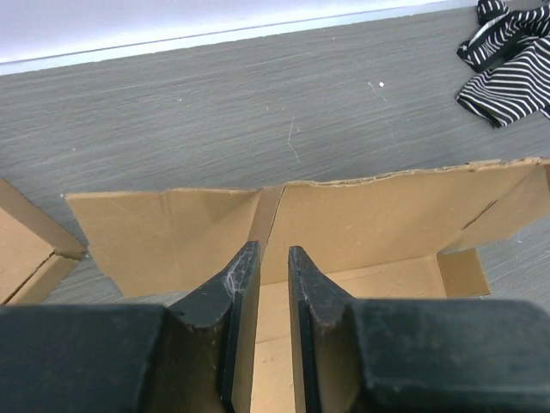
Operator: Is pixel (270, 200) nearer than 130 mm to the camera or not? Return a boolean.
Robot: false
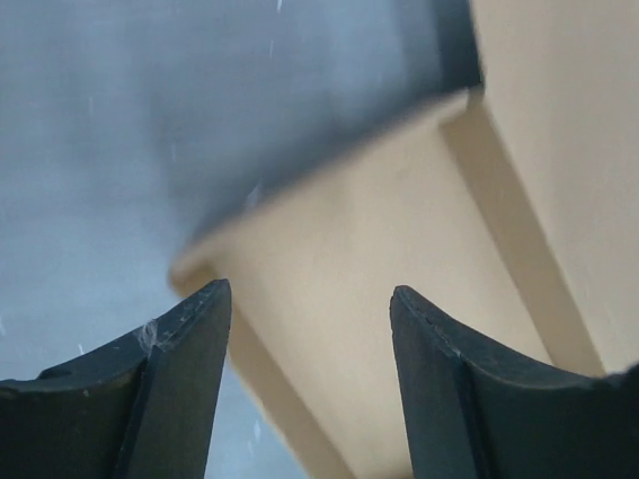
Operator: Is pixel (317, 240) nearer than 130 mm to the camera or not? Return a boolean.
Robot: false
